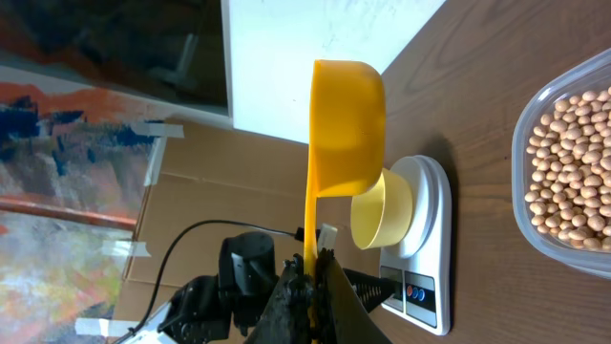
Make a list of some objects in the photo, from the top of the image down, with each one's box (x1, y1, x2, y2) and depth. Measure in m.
1. clear plastic container: [512, 49, 611, 279], 0.174 m
2. abstract painting: [0, 67, 178, 227], 1.100 m
3. cardboard sheet: [161, 120, 307, 198], 1.202 m
4. white kitchen scale: [380, 156, 452, 335], 0.386 m
5. yellow cup: [350, 169, 413, 249], 0.372 m
6. cardboard sheet: [128, 174, 304, 287], 1.125 m
7. abstract painting: [0, 211, 132, 344], 1.023 m

